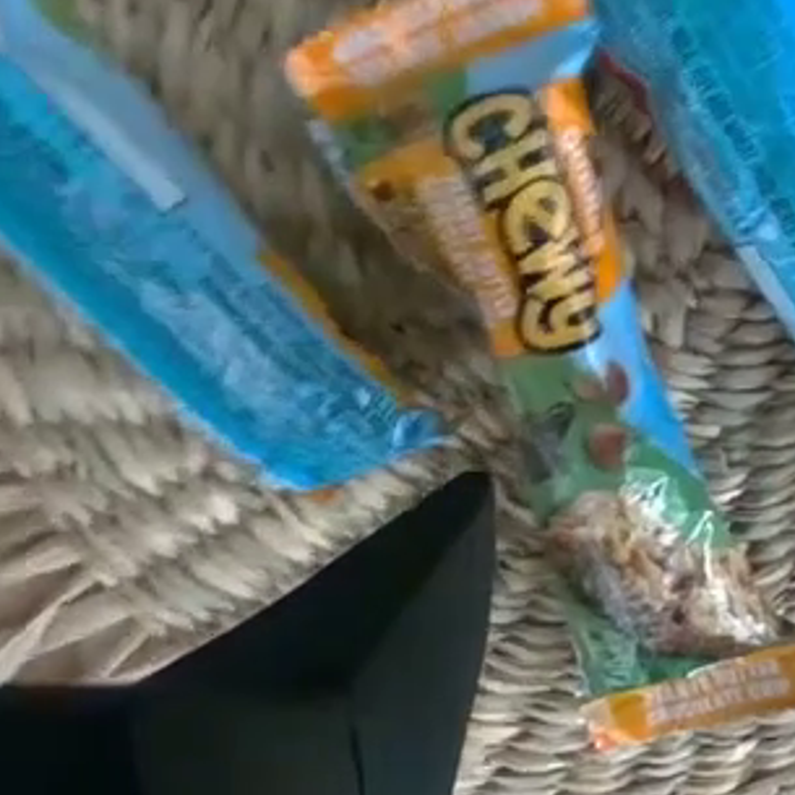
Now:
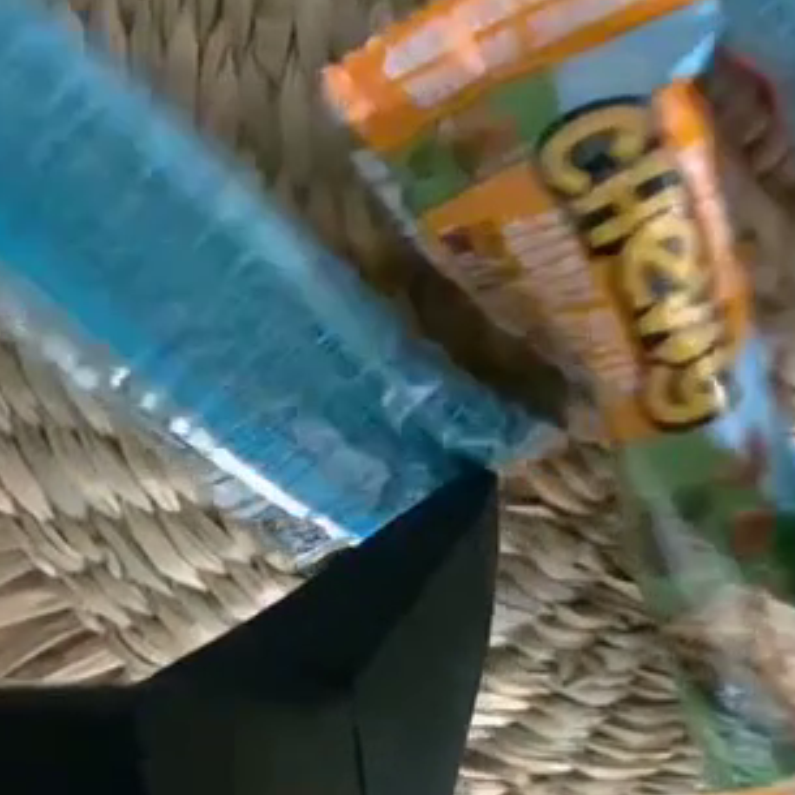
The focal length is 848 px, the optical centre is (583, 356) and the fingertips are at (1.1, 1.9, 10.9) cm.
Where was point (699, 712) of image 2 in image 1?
[572, 614]
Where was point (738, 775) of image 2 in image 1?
[611, 679]
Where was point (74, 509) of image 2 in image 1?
[51, 416]
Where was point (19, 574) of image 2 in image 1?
out of view
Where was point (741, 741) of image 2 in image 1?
[610, 642]
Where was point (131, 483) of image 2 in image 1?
[103, 395]
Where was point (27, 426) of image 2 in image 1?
[17, 338]
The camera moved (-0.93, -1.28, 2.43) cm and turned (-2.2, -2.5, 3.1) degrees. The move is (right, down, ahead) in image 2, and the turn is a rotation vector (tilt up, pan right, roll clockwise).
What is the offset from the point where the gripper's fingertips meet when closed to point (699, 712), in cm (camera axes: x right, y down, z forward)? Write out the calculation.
In image 1: (572, 614)
Lens distortion: small
With the camera's turn undone = (572, 614) rotated by (2.2, 2.5, -3.1) degrees = (622, 578)
Shift in y = 578 - 712 = -134 px
Pixels from centre = 578 - 356 = 222 px
Depth = (focal length × move down - pixels from centre × move ahead) / shift = (848 × (-1.28) - 222 × 2.43) / (-134) = (-1085.44 - 539.46) / (-134) = -1624.9 / (-134) = 12.1 cm
Right of the camera = (x - centre x) × depth / focal length = (699 - 583) × 12.1 / 848 = 1.7 cm
Down from the camera = (y - centre y) × depth / focal length = (712 - 356) × 12.1 / 848 = 5.1 cm
Offset = (right, down, depth) - fingertips = (1.7, 5.1, 12.1) - (1.1, 1.9, 10.9) = (0.6, 3.2, 1.2) cm
Would closing now pinch that exact spot? no
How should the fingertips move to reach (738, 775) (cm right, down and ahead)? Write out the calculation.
In image 1: (611, 679)
Lens distortion: small
With the camera's turn undone = (611, 679) rotated by (2.2, 2.5, -3.1) degrees = (664, 640)
Shift in y = 640 - 775 = -135 px
Pixels from centre = 640 - 356 = 284 px
Depth = (focal length × move down - pixels from centre × move ahead) / shift = (848 × (-1.28) - 284 × 2.43) / (-135) = (-1085.44 - 690.12) / (-135) = -1775.56 / (-135) = 13.2 cm
Right of the camera = (x - centre x) × depth / focal length = (738 - 583) × 13.2 / 848 = 2.4 cm
Down from the camera = (y - centre y) × depth / focal length = (775 - 356) × 13.2 / 848 = 6.5 cm
Offset = (right, down, depth) - fingertips = (2.4, 6.5, 13.2) - (1.1, 1.9, 10.9) = (1.3, 4.6, 2.3) cm
Would closing now pinch that exact spot? no
